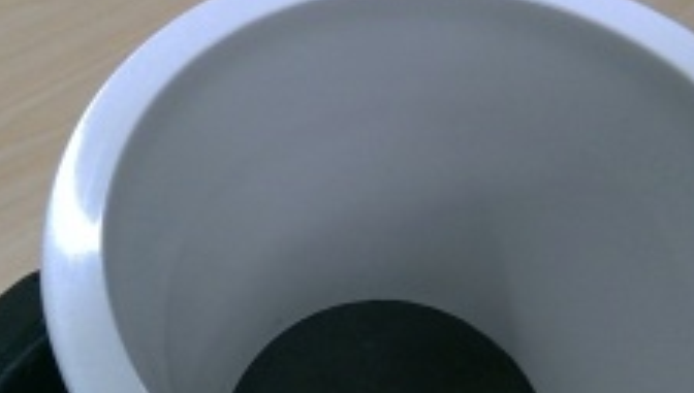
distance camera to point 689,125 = 0.080 meters
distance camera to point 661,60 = 0.081 meters
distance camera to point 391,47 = 0.090 meters
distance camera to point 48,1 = 0.247 meters
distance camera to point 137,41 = 0.235 meters
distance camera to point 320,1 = 0.085 meters
